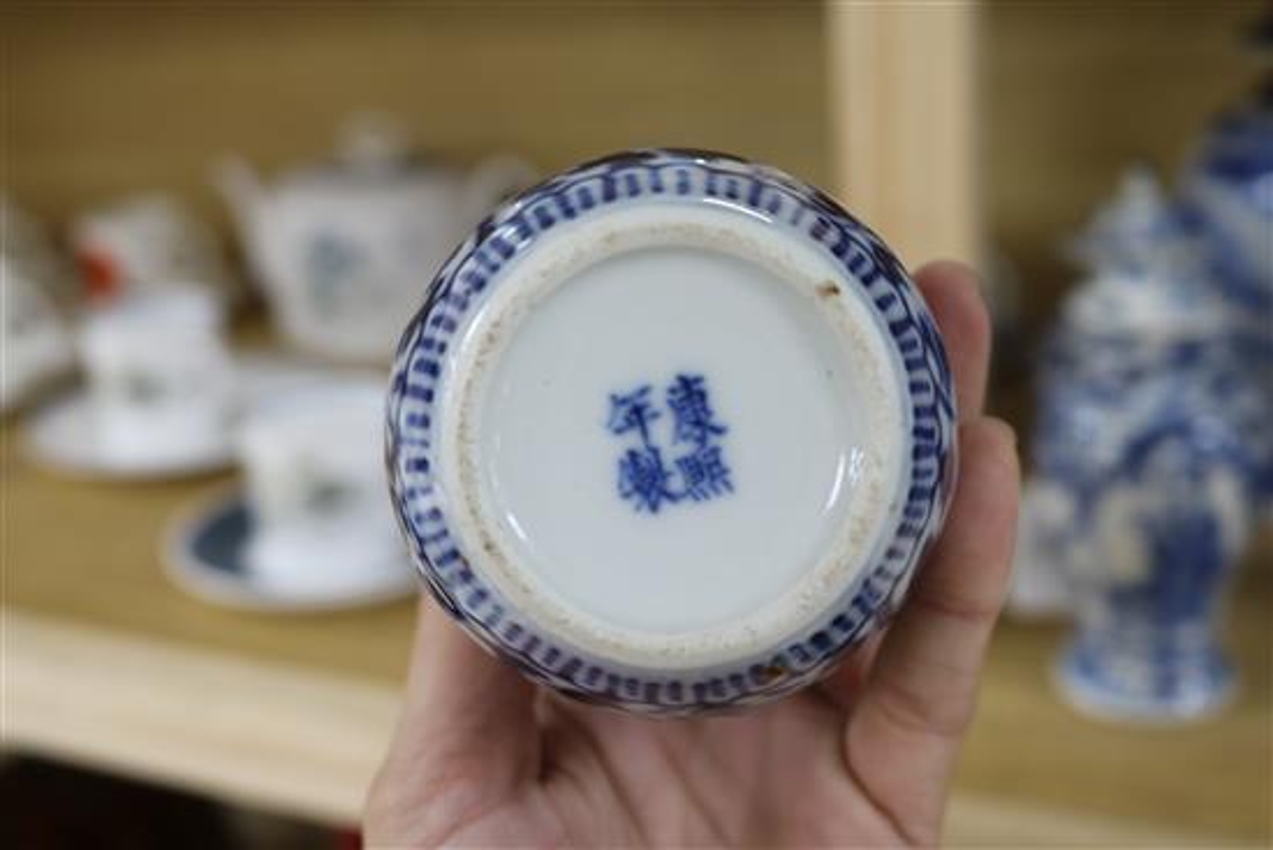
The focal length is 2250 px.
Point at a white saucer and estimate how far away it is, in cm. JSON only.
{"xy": [237, 587], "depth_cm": 94.9}
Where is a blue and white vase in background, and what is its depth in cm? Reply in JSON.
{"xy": [1142, 469], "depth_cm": 84.8}
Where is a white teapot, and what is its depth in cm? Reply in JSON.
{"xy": [359, 235], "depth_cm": 114.1}
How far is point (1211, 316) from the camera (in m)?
0.837
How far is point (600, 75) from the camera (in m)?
1.202
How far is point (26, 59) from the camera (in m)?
1.366
